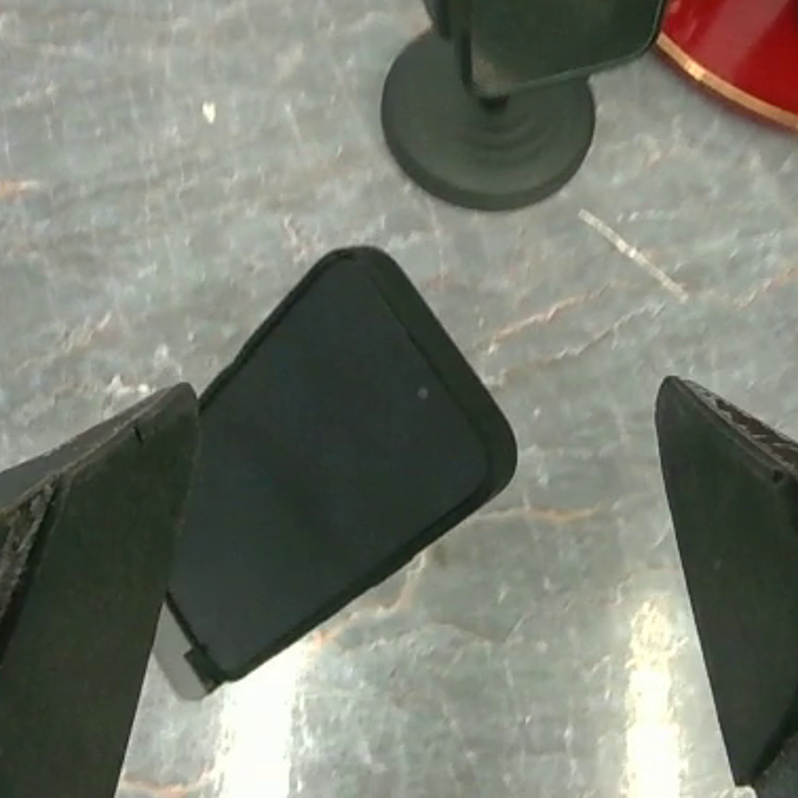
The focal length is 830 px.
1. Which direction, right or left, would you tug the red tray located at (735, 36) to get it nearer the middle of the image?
left
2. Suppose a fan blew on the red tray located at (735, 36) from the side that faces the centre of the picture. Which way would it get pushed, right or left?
right
